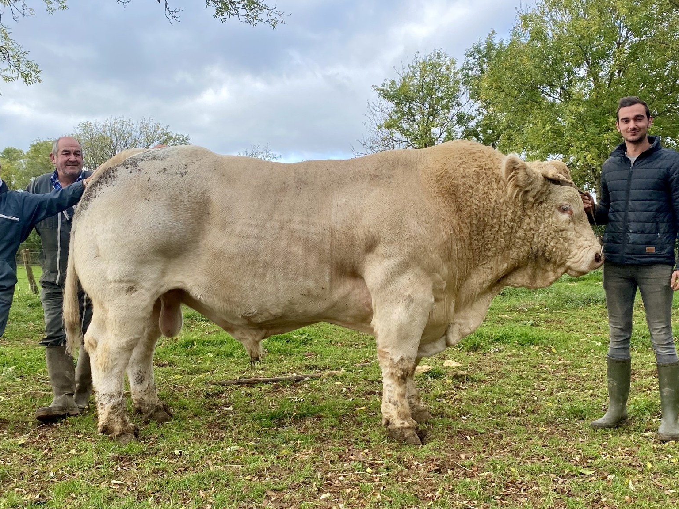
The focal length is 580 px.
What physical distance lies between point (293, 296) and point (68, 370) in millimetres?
2316

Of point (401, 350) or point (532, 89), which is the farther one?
point (532, 89)

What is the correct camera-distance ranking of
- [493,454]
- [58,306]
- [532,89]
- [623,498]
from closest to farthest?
1. [623,498]
2. [493,454]
3. [58,306]
4. [532,89]

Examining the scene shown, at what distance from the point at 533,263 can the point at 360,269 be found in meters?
1.55

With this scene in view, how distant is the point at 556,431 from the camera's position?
4573 mm

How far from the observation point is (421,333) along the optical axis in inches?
177

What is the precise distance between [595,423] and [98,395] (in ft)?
12.9

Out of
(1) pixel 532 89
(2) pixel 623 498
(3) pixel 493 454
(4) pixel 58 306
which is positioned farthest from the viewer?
(1) pixel 532 89

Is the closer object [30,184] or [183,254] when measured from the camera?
[183,254]

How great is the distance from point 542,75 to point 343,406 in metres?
21.9

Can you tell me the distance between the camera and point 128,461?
3.99 m

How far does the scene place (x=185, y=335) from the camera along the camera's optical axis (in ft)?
28.5

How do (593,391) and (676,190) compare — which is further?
(593,391)

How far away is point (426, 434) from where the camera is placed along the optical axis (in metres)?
4.50

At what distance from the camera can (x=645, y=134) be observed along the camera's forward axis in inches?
174

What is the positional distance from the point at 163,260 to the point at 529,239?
2.94 meters

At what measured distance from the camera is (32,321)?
1051cm

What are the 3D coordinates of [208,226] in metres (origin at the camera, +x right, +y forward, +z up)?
(-1.02, 4.43, 0.21)

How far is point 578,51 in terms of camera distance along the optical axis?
22834 mm

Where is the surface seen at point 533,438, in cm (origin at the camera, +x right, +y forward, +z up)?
(146, 439, -139)

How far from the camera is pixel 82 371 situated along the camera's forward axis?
17.1ft

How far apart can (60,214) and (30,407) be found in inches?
71.6

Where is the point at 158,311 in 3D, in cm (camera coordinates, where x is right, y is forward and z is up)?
(-157, 493, -49)
